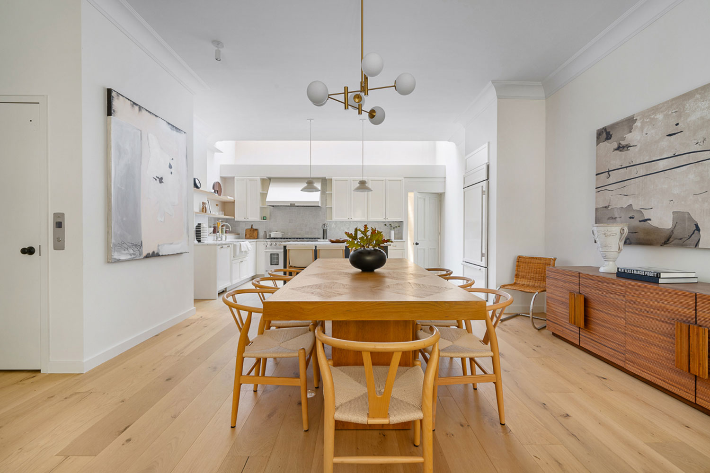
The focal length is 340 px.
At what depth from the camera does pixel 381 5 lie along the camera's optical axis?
2.90 m

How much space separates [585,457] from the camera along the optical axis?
1.60m

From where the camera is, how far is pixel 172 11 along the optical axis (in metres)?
2.96

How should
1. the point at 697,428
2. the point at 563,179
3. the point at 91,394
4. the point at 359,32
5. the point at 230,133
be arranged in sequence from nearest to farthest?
the point at 697,428
the point at 91,394
the point at 359,32
the point at 563,179
the point at 230,133

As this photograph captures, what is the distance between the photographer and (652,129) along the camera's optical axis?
2773 millimetres

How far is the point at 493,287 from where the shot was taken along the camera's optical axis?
4473 millimetres

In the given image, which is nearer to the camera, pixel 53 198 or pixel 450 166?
pixel 53 198

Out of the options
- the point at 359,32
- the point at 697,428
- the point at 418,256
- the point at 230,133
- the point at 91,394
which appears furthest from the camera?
the point at 418,256

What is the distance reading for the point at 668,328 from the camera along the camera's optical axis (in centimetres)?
218

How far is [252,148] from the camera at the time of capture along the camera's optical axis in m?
8.34

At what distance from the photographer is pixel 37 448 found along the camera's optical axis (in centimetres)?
166

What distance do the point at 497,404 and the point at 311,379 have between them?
1.25 metres

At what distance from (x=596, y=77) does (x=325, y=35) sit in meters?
2.79

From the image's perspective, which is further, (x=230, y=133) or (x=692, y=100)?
(x=230, y=133)

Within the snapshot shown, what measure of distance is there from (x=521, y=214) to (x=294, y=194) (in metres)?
5.02

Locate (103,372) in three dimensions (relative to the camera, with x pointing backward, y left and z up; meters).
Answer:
(-2.55, 1.89, -1.02)

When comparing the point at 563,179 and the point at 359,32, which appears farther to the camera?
the point at 563,179

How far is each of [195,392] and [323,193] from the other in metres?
6.43

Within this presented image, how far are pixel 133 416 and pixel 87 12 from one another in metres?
2.89

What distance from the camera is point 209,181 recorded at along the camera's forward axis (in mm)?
7297

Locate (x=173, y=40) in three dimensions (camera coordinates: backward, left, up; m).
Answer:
(-3.41, 1.82, 1.97)

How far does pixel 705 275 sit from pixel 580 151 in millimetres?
1796

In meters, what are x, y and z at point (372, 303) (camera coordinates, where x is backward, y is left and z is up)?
(-1.48, -0.08, -0.29)
